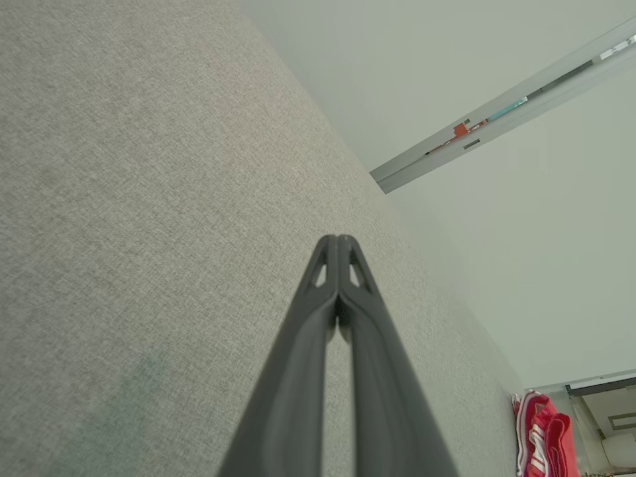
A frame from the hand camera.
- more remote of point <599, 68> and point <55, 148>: point <599, 68>
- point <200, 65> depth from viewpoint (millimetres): 254
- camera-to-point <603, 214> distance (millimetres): 715
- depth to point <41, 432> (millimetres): 119
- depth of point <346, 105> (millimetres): 694
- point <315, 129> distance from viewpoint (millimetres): 364
